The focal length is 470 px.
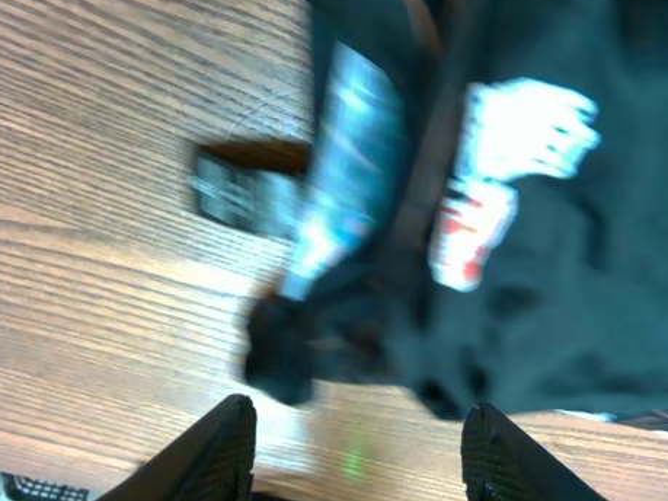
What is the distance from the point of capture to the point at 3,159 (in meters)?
0.175

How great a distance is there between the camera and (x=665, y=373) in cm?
18.0

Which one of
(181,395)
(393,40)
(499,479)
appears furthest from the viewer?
(181,395)

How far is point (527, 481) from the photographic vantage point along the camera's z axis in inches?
2.41

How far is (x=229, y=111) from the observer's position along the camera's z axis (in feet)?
0.501

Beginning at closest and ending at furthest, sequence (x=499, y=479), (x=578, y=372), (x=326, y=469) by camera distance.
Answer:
1. (x=499, y=479)
2. (x=578, y=372)
3. (x=326, y=469)

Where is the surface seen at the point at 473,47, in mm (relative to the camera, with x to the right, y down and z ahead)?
(36, -52, 120)

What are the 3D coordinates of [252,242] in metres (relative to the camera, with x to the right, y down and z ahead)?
(-0.031, -0.003, 0.187)

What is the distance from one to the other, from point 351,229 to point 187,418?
0.183 metres

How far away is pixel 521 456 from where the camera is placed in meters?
0.067

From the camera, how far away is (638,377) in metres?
0.183

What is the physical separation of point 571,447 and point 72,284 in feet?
0.893

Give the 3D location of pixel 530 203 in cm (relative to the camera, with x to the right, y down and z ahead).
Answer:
(6.2, -1.5, 14.6)

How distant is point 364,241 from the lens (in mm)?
162

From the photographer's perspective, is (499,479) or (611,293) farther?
(611,293)

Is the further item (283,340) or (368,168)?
(283,340)

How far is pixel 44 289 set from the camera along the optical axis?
218 millimetres

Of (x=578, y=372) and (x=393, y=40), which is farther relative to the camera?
(x=578, y=372)

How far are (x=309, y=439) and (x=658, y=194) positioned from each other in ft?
0.733

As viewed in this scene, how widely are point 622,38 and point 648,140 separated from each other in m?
0.031

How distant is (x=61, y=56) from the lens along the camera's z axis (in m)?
0.148

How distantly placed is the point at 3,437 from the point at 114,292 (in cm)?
18.7

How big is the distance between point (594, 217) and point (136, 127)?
15.3 cm
